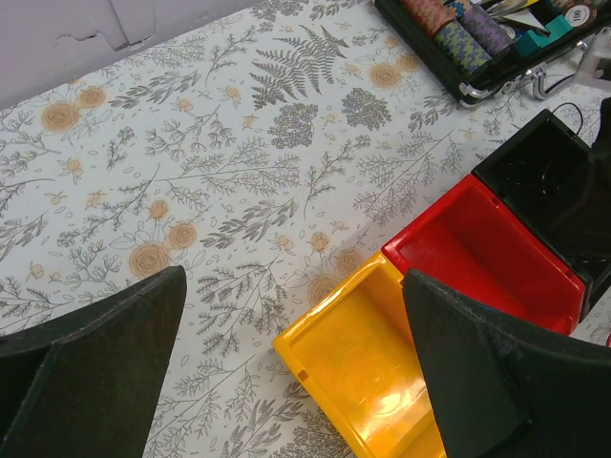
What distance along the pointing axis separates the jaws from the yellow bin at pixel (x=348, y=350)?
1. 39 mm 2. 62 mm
2.
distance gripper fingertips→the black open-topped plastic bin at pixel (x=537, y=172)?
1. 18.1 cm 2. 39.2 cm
2.
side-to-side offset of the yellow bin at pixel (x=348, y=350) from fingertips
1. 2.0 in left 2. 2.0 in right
2.
